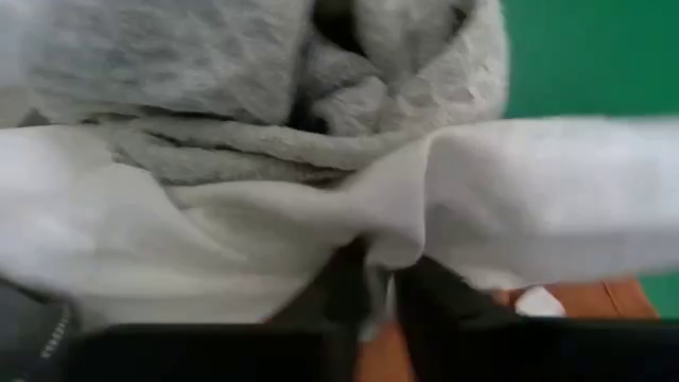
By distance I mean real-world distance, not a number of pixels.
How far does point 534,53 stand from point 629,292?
0.326 feet

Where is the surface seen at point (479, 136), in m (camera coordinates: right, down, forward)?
(0.033, -0.014, 0.083)

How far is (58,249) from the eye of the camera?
94 mm

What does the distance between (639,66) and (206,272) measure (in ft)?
0.550

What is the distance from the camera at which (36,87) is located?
9.1cm

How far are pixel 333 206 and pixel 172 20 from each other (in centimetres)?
5.9

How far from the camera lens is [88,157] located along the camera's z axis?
96 millimetres

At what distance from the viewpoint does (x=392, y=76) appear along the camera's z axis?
92 mm

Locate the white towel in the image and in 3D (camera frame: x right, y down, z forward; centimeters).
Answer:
(317,222), at (-0.7, 0.8, 8.7)

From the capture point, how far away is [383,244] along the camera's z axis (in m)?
0.088

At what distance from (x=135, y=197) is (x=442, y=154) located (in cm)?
8.2

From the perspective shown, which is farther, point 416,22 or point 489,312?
point 416,22

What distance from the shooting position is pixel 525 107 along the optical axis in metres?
0.134

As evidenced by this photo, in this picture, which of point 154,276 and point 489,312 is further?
point 154,276

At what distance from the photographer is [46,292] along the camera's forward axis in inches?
3.90

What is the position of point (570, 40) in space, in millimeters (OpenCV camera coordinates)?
(84, -56, 126)

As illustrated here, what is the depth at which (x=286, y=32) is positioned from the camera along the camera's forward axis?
8.1 centimetres

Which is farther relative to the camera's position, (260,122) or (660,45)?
(660,45)
